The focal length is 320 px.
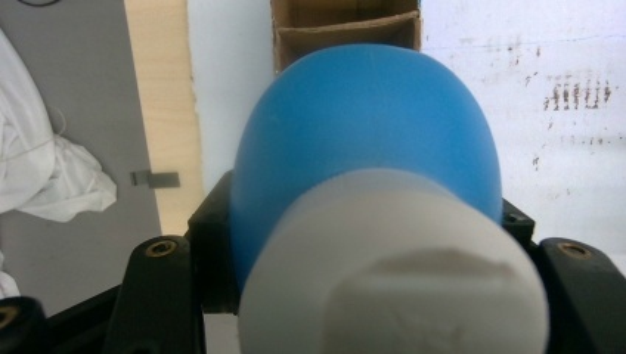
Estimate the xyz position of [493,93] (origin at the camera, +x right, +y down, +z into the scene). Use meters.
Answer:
(0.211, -0.098, 0.373)

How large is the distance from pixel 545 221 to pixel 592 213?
56mm

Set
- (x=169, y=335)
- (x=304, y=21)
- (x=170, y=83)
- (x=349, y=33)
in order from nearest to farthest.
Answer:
(x=169, y=335) → (x=349, y=33) → (x=304, y=21) → (x=170, y=83)

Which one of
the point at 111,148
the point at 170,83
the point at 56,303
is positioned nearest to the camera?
the point at 170,83

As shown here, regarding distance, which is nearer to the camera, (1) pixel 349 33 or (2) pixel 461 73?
(1) pixel 349 33

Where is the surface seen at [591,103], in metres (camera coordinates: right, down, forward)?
(0.323, -0.085, 0.370)

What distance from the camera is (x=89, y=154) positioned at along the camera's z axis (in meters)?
1.162

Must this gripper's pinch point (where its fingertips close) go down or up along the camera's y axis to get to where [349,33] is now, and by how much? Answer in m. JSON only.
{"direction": "up", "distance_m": 0.108}

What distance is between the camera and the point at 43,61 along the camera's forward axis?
110.2 cm

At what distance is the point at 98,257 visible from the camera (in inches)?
49.26

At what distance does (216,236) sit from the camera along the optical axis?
0.299ft

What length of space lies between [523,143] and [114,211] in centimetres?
131.3

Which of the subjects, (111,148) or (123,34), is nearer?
(123,34)

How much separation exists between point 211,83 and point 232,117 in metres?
0.048

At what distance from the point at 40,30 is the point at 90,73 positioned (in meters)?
0.206

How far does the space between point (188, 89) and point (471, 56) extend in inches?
13.62

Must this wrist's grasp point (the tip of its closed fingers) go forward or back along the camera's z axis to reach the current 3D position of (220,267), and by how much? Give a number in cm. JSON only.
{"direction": "back", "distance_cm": 2.0}

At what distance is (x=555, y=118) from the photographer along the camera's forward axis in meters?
0.376

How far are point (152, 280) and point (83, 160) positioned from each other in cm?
133.9

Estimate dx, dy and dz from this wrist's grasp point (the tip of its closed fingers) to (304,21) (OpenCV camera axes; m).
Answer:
(-0.019, -0.186, 0.251)

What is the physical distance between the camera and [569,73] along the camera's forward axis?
1.193ft

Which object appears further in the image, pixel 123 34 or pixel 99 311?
pixel 123 34

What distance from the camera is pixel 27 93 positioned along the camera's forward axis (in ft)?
3.578

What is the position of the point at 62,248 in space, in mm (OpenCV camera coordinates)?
(-986, 281, 1250)

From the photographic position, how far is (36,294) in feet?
4.269

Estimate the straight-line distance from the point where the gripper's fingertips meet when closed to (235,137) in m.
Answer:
0.320

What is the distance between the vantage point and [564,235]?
40.7cm
